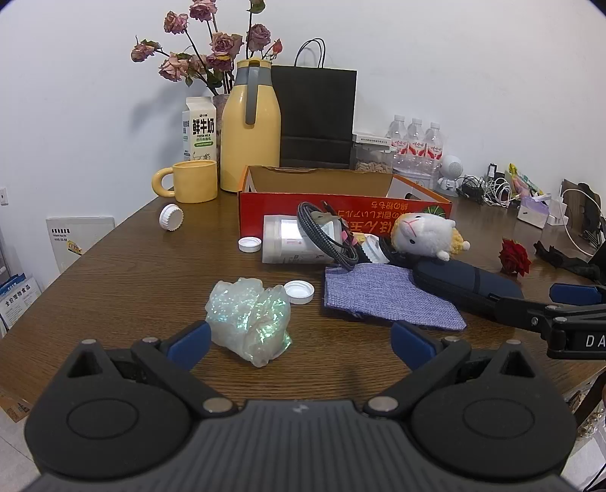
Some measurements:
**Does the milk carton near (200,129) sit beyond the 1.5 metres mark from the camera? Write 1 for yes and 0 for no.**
0

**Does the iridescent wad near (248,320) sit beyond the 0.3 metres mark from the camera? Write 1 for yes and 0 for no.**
0

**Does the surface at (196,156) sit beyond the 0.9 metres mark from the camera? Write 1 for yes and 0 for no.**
0

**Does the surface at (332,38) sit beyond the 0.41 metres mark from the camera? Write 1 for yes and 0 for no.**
1

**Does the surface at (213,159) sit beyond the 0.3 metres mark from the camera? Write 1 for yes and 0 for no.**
1

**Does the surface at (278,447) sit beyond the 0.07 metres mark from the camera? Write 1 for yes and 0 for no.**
0

